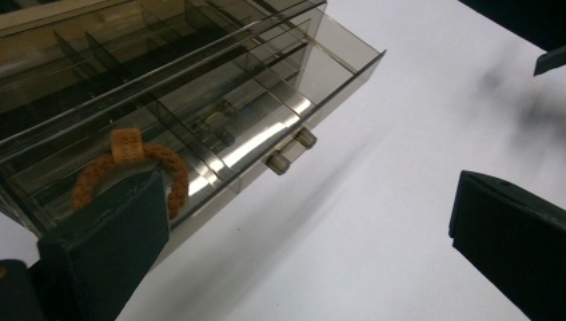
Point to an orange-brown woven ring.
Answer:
[127, 166]

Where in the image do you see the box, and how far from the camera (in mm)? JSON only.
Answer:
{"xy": [200, 86], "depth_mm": 181}

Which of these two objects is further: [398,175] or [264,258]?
[398,175]

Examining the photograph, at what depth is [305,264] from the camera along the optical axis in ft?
0.73

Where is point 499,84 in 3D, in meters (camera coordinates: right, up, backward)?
(0.310, 0.108, -0.411)

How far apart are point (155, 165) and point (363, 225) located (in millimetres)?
175

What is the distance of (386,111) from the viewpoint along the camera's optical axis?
33.0cm

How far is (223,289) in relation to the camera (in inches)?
7.87

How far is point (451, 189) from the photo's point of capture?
0.29m

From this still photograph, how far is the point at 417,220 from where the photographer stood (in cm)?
26.4

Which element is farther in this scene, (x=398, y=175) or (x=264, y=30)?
(x=398, y=175)

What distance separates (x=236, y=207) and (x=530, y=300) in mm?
191

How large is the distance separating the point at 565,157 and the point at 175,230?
464mm

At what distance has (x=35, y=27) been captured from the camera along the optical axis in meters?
0.20

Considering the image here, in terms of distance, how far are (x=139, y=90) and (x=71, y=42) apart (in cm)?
13.8

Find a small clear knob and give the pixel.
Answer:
[290, 153]

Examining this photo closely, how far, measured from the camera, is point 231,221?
0.740 feet

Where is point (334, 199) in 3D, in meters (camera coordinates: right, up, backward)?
(0.045, -0.034, -0.256)

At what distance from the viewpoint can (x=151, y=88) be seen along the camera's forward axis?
145mm
